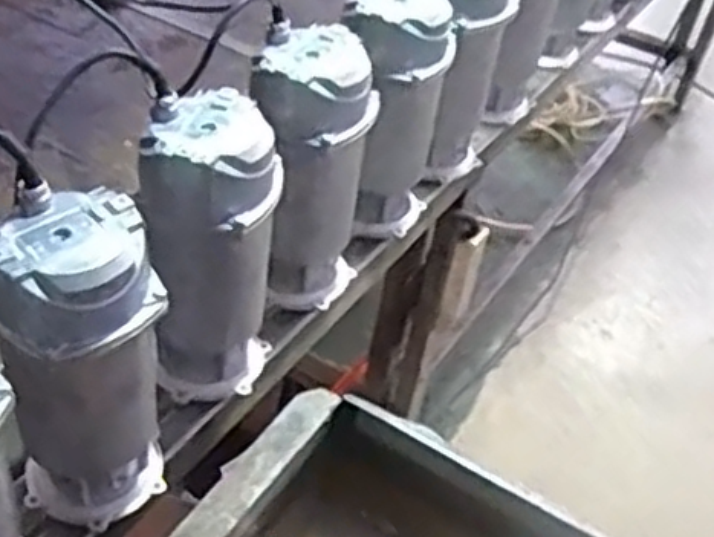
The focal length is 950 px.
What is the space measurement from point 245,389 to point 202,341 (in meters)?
0.095

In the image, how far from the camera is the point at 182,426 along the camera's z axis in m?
0.993

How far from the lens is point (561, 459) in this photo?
6.740ft

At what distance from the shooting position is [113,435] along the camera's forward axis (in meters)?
0.808

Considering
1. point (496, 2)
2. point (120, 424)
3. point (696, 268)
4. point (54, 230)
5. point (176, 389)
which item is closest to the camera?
point (54, 230)

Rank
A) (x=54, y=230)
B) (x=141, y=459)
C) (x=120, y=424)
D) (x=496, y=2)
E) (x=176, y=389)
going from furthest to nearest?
(x=496, y=2), (x=176, y=389), (x=141, y=459), (x=120, y=424), (x=54, y=230)

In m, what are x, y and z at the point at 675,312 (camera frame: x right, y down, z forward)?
(0.780, 0.111, 2.453)

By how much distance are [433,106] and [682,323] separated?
4.943ft

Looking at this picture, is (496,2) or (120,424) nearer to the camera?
(120,424)

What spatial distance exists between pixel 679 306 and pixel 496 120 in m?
1.209

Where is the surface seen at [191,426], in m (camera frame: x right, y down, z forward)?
(-0.171, 0.163, 0.976)

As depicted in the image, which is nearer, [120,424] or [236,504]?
[120,424]

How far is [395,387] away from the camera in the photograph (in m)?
1.711

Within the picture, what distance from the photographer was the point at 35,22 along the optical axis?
5.229ft

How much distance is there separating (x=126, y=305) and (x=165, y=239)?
16.9 cm

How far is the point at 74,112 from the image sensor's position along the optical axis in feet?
4.806

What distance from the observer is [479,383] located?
2.238m

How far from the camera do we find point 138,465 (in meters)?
0.880

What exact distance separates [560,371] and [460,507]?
1228 millimetres

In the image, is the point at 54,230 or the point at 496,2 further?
the point at 496,2

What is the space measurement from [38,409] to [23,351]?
80 millimetres

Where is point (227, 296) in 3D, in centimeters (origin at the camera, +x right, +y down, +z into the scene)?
(-12.4, 2.6, 89.8)

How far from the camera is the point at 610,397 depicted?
2214mm
